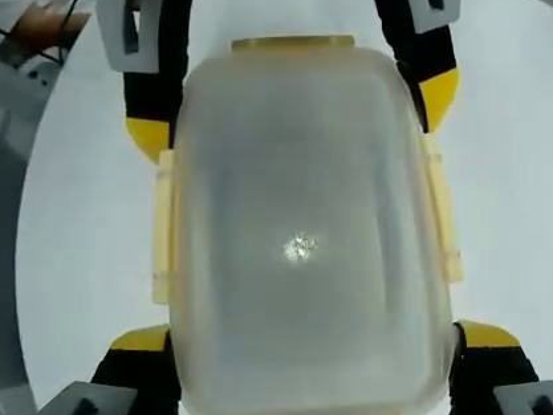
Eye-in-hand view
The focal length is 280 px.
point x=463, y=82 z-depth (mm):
192
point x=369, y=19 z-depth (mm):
216
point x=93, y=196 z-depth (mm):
189
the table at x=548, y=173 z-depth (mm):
165
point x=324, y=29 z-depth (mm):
214
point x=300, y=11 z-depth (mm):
223
